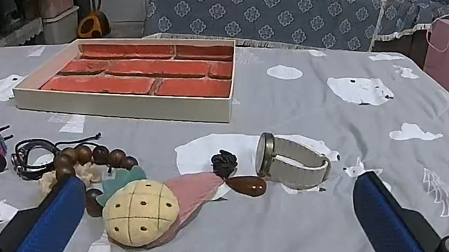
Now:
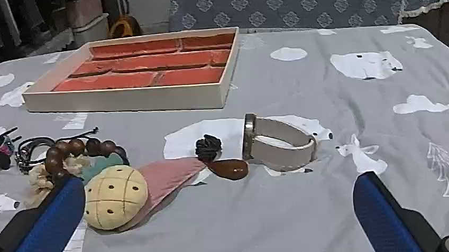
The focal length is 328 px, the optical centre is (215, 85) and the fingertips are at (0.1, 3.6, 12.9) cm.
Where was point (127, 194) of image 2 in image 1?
[162, 211]
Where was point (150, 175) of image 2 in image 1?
[176, 191]
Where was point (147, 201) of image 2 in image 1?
[177, 217]
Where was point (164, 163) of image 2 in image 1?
[185, 178]
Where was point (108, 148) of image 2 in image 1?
[119, 157]
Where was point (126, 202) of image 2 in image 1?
[160, 219]
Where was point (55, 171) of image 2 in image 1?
[69, 182]
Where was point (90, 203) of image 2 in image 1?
[120, 219]
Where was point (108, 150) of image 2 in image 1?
[120, 160]
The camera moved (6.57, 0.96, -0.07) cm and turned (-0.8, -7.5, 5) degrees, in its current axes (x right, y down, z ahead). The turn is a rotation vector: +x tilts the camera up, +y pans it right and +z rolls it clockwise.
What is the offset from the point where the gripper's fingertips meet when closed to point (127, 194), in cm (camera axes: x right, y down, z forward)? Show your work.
Match in image 1: (162, 211)
Lens distortion: large, but it has little effect on this depth
With the camera's turn undone = (162, 211) rotated by (0.8, 7.5, -5) degrees = (216, 207)
Shift in x = 216 - 127 = 89 px
Pixels from centre = 216 - 215 = 1 px
Depth = (focal length · move right - pixels from centre · move ahead) / shift = (328 · 6.57 - 1 · (-0.07)) / 89 = (2154.96 - (-0.07)) / 89 = 2155.03 / 89 = 24.2 cm
Right of the camera ≈ -7.0 cm
Down from the camera ≈ 8.7 cm
Offset = (right, down, depth) - fingertips = (-7.0, 8.7, 24.2) - (0.1, 3.6, 12.9) = (-7.1, 5.1, 11.3) cm
Between the fingers? no
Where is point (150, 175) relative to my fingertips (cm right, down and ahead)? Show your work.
Match in image 1: (176, 191)
Lens distortion: small
With the camera's turn undone = (176, 191) rotated by (0.8, 7.5, -5) degrees = (228, 187)
Shift in x = 228 - 150 = 78 px
Pixels from centre = 228 - 215 = 13 px
Depth = (focal length · move right - pixels from centre · move ahead) / shift = (328 · 6.57 - 13 · (-0.07)) / 78 = (2154.96 - (-0.91)) / 78 = 2155.87 / 78 = 27.6 cm
Right of the camera ≈ -5.7 cm
Down from the camera ≈ 8.0 cm
Offset = (right, down, depth) - fingertips = (-5.7, 8.0, 27.6) - (0.1, 3.6, 12.9) = (-5.8, 4.4, 14.7) cm
Between the fingers? no
